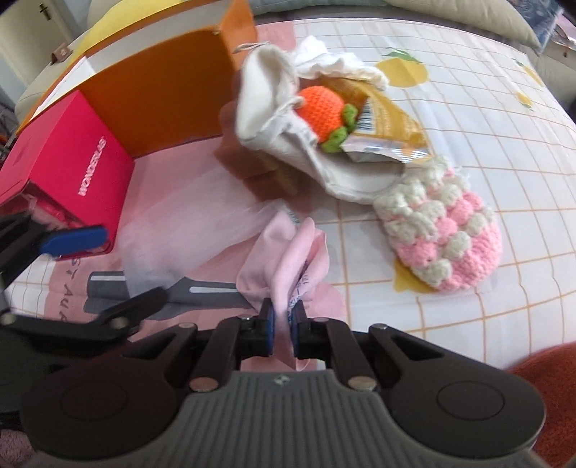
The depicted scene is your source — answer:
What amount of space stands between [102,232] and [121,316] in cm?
8.4

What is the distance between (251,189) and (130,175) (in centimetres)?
16.2

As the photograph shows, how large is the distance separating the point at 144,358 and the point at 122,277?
0.171 metres

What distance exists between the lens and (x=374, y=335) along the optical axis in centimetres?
8.1

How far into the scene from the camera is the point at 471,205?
152 millimetres

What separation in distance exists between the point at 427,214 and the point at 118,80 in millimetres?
267

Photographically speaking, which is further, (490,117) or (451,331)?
(490,117)

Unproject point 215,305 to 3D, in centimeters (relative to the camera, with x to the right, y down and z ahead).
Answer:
(-4.8, 4.4, 18.4)

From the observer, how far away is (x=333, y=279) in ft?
0.594

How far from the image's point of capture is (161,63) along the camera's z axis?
16.8 centimetres

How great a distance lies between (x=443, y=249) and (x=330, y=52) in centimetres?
31.6

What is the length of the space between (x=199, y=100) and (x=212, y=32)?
7.0cm

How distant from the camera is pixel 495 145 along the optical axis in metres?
0.207

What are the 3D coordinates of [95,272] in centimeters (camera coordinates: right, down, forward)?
(-18.2, 2.8, 21.4)

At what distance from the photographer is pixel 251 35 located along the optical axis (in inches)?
10.44

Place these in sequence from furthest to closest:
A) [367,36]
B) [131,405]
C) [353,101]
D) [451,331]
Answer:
[367,36], [353,101], [451,331], [131,405]

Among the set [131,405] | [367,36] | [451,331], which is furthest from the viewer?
[367,36]

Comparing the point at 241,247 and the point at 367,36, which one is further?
the point at 367,36

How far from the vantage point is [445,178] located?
0.159 meters

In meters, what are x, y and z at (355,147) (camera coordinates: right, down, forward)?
(0.048, -0.064, 0.170)

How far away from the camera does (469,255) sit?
0.463 feet

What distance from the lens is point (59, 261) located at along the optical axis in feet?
0.758

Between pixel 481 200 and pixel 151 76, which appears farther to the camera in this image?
pixel 151 76
